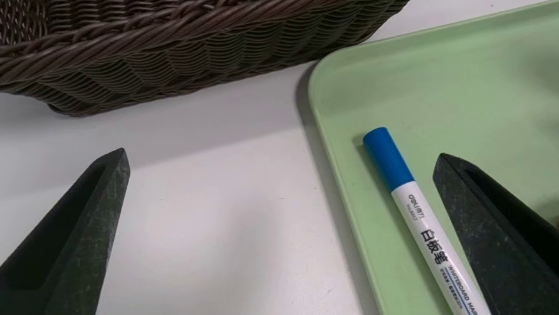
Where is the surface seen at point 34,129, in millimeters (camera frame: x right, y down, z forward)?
(-173, -20, 279)

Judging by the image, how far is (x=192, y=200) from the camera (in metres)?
0.25

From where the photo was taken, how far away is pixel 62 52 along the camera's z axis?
0.588ft

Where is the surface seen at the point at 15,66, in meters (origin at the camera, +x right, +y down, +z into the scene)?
(-0.120, -0.041, 0.178)

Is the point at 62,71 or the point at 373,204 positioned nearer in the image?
the point at 62,71

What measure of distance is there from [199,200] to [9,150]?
0.14 m

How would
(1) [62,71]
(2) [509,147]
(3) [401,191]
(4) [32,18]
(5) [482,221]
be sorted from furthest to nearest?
(4) [32,18] → (2) [509,147] → (3) [401,191] → (1) [62,71] → (5) [482,221]

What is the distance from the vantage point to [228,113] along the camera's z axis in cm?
28.2

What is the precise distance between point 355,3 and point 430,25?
0.11 meters

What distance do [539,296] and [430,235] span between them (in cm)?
14.9

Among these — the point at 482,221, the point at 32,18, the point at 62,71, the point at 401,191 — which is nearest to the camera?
the point at 482,221

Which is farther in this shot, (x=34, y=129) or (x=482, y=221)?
(x=34, y=129)

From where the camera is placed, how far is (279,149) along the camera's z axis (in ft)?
0.88

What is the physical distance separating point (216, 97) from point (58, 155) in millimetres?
115

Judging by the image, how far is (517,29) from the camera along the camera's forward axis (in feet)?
1.00

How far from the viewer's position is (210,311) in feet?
0.74

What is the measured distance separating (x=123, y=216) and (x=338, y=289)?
137mm

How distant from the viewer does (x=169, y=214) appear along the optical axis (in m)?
0.25

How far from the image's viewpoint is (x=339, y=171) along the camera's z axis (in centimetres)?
25.2

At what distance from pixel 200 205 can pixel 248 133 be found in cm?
5.8

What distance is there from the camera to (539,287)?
0.259 feet

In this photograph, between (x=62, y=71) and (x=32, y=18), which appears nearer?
(x=62, y=71)

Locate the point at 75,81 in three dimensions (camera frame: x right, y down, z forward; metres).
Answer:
(-0.114, -0.042, 0.223)
